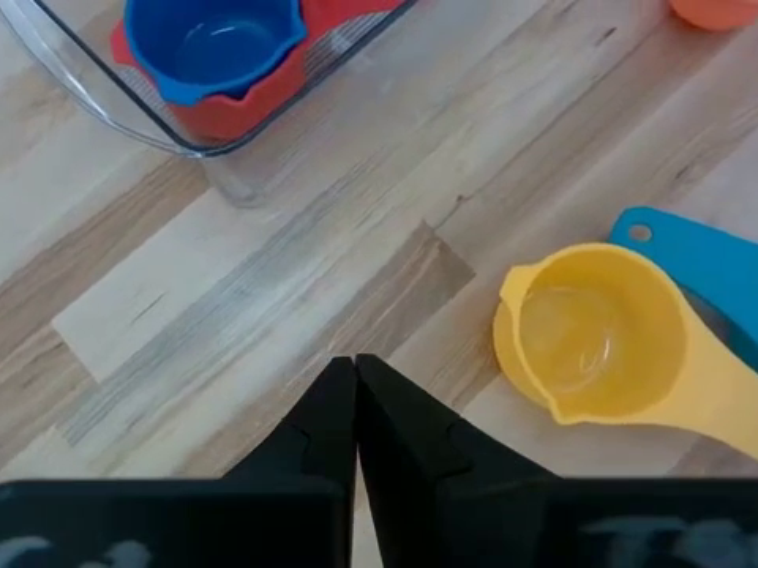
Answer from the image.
Prompt: how far the yellow cup near <585, 341> from gripper fingers
Use mm. Return JSON.
Response: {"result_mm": 200}

